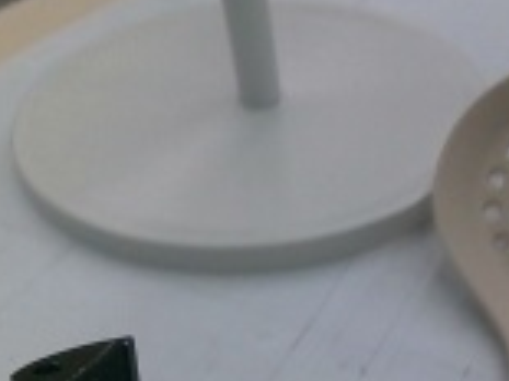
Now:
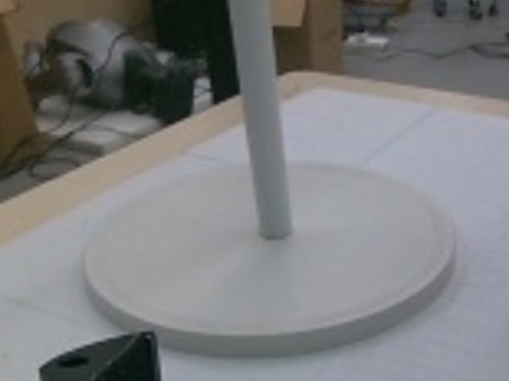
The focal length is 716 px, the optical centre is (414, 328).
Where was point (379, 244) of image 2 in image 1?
[393, 114]
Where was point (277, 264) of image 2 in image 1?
[265, 144]
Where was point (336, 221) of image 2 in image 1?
[336, 82]
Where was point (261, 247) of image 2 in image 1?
[242, 121]
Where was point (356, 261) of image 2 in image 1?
[366, 137]
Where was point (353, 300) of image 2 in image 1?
[367, 193]
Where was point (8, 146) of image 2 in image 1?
out of view
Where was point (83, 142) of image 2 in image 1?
out of view
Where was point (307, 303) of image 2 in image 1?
[308, 199]
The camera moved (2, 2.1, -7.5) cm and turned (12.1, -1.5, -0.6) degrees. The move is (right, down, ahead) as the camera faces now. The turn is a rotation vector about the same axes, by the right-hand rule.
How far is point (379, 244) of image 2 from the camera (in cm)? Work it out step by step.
Same point in image 1: (393, 114)
Lens distortion: small
Without the rotation = (393, 114) rotated by (-12.1, 1.5, 0.6) degrees = (414, 271)
Parallax in x = 414 - 379 = 35 px
Pixels from centre = 414 - 414 = 0 px
Depth = (focal length × move right - pixels from centre × move ahead) / parallax = (716 × 2 - 0 × (-7.5)) / 35 = (1432 - 0) / 35 = 1432 / 35 = 40.9 cm
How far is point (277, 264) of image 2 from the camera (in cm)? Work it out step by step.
Same point in image 1: (265, 144)
Lens distortion: small
Without the rotation = (265, 144) rotated by (-12.1, 1.5, 0.6) degrees = (290, 298)
Parallax in y = 298 - 264 = 34 px
Pixels from centre = 298 - 328 = -30 px
Depth = (focal length × move down - pixels from centre × move ahead) / parallax = (716 × 2.1 - (-30) × (-7.5)) / 34 = (1503.6 - 225) / 34 = 1278.6 / 34 = 37.6 cm
